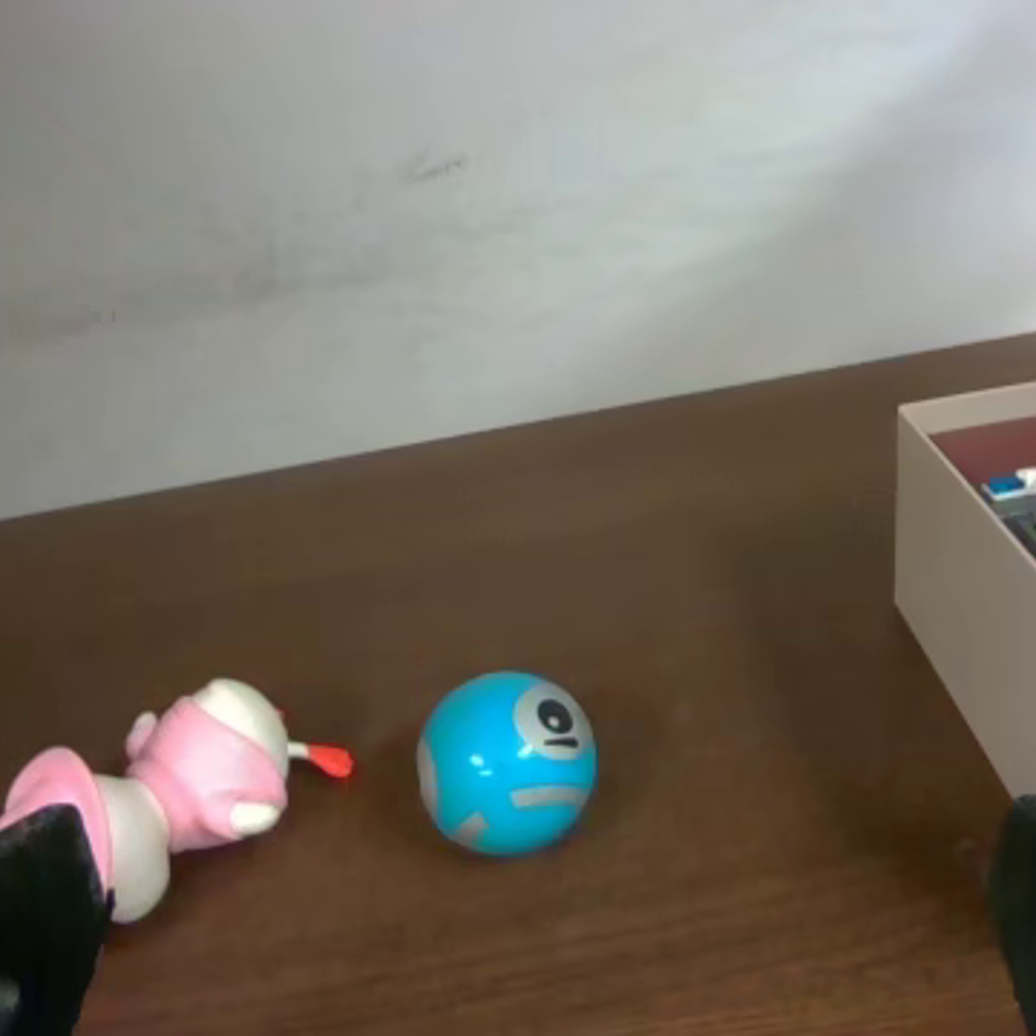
**If this photo were printed on clear film and viewed from the back, would the blue ball be on the left or right of the pink toy?**
left

**To wedge a folded napkin into the gap between the blue ball and the pink toy, which side of the blue ball should it go against, from the camera's view: right or left?**
left

